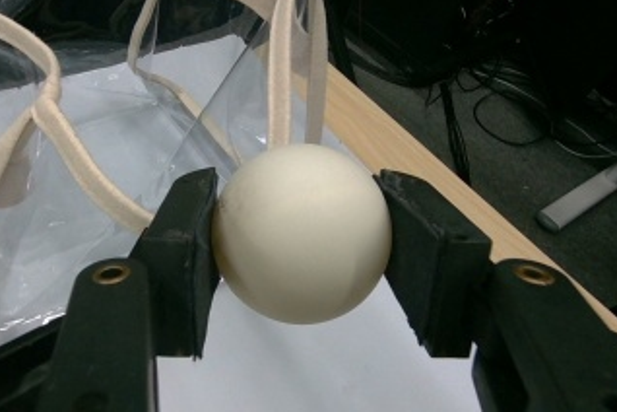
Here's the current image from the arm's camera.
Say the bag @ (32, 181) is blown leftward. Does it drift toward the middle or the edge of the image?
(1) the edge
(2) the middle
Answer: (1) the edge
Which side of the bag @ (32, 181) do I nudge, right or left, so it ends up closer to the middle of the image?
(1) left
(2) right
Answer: (1) left
